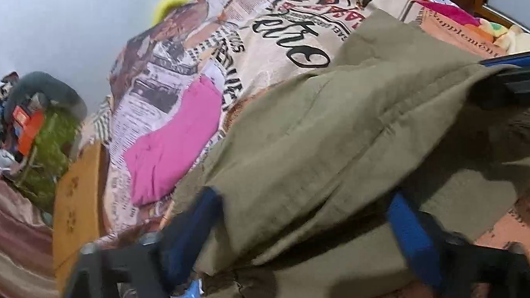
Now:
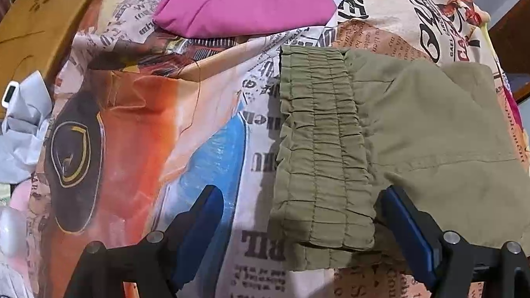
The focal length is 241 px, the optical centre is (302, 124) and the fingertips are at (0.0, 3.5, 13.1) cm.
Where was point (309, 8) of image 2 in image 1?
[207, 121]
